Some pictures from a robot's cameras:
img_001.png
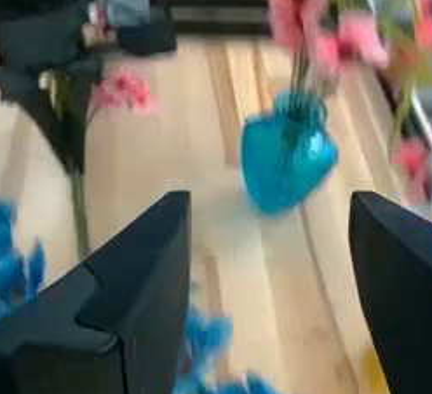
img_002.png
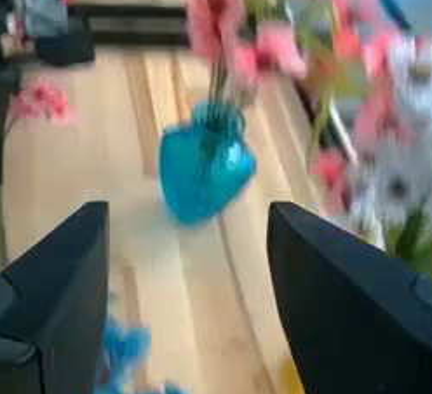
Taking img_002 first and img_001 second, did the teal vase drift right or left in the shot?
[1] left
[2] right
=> 2
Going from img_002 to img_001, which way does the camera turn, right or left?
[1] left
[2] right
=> 1
